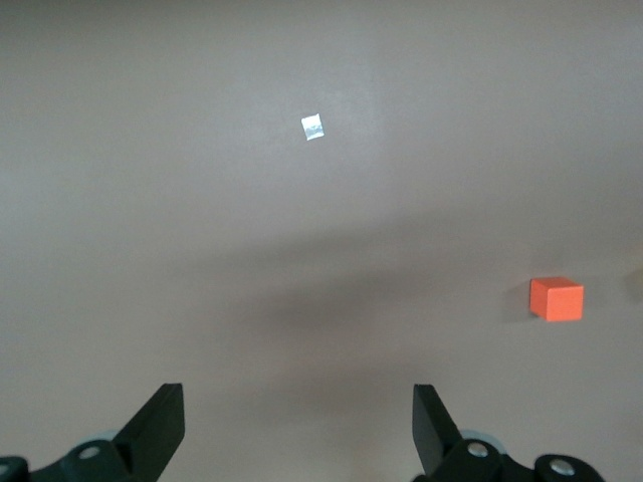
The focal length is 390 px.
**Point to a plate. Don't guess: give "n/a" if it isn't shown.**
n/a

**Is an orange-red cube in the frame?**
yes

